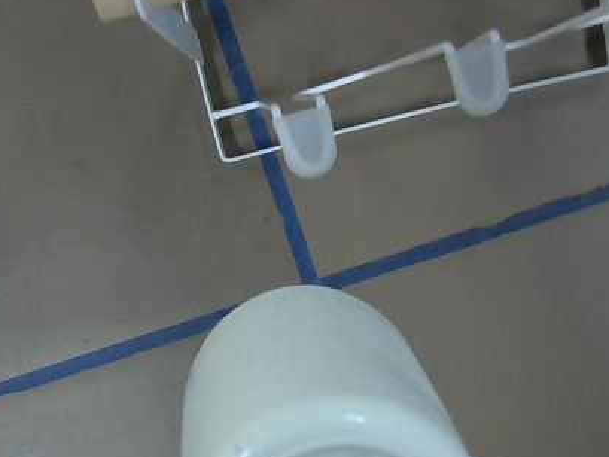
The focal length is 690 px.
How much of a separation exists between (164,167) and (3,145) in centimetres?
9.7

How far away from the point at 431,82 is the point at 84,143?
0.205 meters

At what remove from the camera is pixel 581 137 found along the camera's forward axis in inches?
16.12

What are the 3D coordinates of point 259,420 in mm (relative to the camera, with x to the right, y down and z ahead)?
(-8, 35, 126)

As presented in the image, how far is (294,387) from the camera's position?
13.3 cm

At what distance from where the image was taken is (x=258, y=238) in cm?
41.5

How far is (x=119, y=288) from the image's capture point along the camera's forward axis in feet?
1.371

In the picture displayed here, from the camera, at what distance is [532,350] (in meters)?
0.426

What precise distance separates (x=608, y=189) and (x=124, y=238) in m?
0.287

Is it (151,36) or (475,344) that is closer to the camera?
(151,36)

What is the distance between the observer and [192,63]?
0.401 m

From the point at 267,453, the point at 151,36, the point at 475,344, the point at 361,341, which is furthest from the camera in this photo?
the point at 475,344

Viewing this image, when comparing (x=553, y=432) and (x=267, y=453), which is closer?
(x=267, y=453)

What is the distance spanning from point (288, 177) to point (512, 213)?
0.440 feet

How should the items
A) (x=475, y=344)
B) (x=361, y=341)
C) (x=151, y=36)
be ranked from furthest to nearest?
(x=475, y=344)
(x=151, y=36)
(x=361, y=341)

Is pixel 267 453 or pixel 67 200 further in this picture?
pixel 67 200

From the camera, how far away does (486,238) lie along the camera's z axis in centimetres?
41.6

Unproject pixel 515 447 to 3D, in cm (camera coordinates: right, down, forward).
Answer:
(13.2, 13.7, 43.4)

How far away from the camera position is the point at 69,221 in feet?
1.353

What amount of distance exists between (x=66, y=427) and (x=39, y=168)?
16.3 centimetres

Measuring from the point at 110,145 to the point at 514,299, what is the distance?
25.8 centimetres

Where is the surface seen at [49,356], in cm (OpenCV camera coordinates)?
(-15.9, 8.0, 42.3)

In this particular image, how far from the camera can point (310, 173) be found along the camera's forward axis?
253mm
